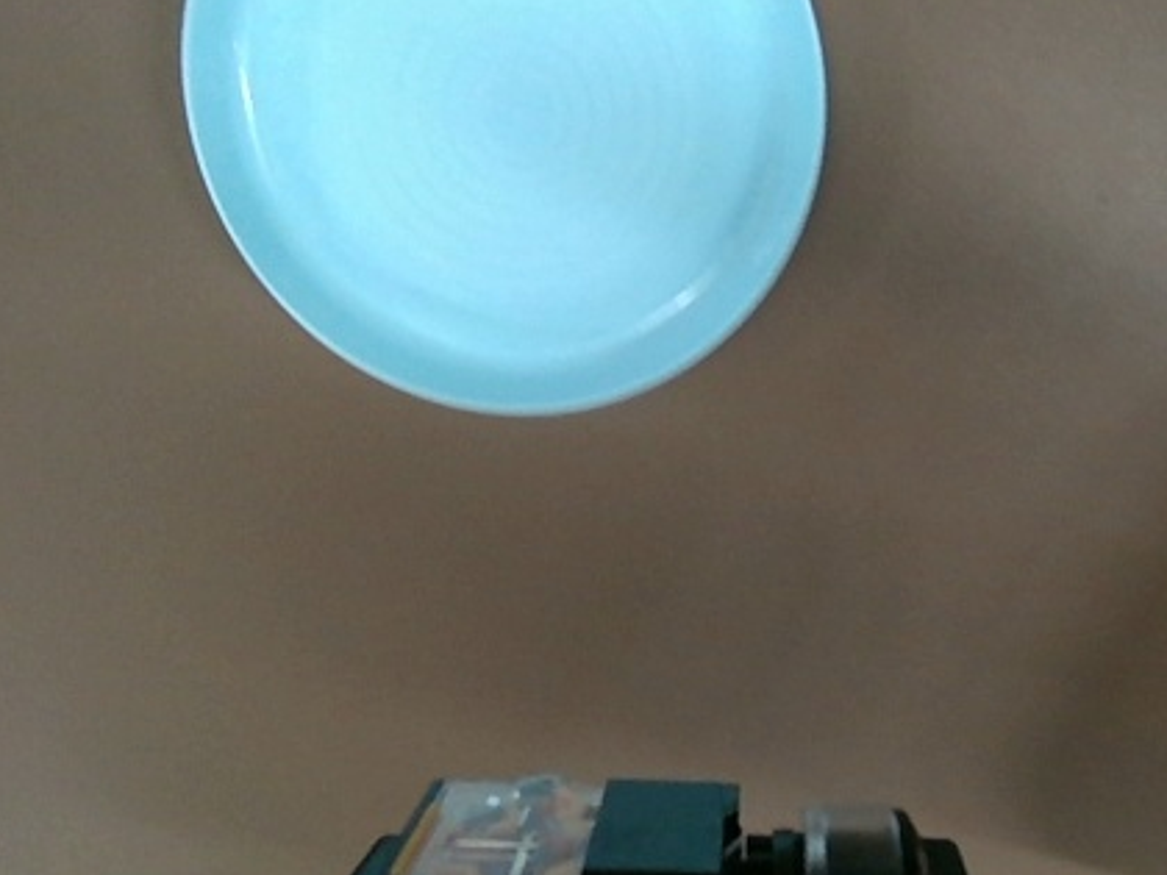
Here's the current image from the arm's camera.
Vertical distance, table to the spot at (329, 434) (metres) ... 0.000
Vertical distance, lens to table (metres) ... 0.360
